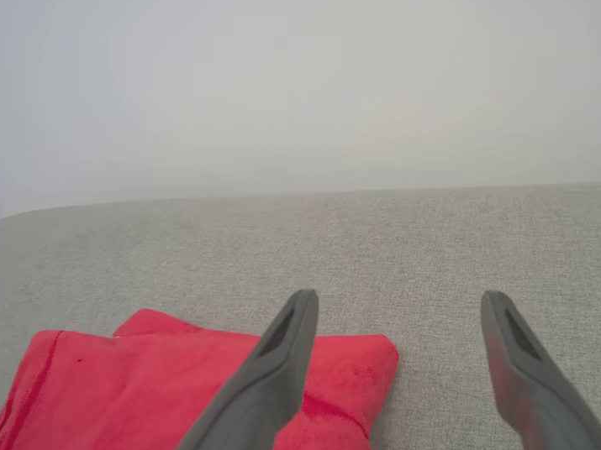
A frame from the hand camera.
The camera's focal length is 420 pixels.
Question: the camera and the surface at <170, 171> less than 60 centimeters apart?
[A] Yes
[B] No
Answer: [B]

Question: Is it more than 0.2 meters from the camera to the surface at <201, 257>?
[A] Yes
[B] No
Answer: [A]

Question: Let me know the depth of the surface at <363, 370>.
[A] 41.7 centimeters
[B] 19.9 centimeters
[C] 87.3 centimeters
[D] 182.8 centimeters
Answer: [B]

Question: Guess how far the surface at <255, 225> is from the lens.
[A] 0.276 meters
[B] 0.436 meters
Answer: [B]

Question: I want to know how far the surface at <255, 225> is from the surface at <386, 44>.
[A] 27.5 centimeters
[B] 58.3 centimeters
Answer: [A]

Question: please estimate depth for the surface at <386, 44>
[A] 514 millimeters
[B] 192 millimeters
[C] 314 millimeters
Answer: [A]

